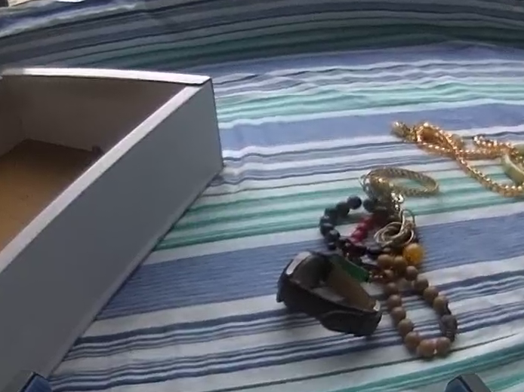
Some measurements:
If the camera panned left, would the black watch's distance from the centre of the view grow?
Options: no | yes
yes
Is a left pan the correct fix for the black watch being off-centre?
Options: no | yes
no
If you counted objects on each side of the photo's vertical midline, which side's count, left or right, would include the white box at (150, 134)?
Options: left | right
left
Where should a robot be, right or left of the white box at (150, 134), to pull it away from the side edge of the picture it's nearest?
Options: left | right
right
